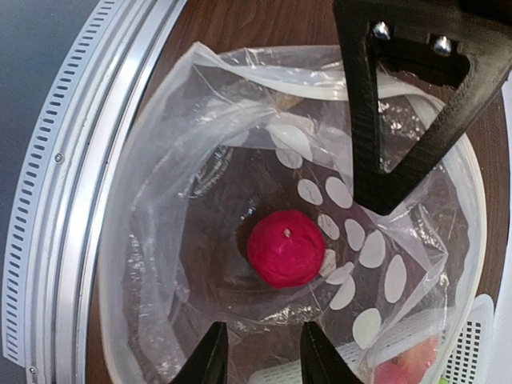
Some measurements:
Input: Is the red fruit at (286,243) right of the gripper or left of it? Return JSON.
Output: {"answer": "right"}
Input: how far do the fingers have to go forward to get to the red fruit at (286,243)
I need it in meters. Return JSON.
Output: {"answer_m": 0.131}
